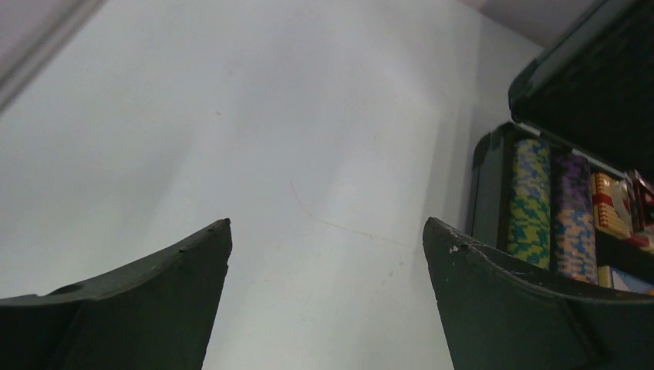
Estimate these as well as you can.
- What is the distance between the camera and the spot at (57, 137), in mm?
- 262 mm
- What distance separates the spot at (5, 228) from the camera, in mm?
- 232 mm
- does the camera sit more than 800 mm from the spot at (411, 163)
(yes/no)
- no
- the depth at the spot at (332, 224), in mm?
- 307 mm
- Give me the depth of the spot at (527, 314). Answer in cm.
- 7.1 cm
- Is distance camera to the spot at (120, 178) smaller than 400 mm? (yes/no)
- yes
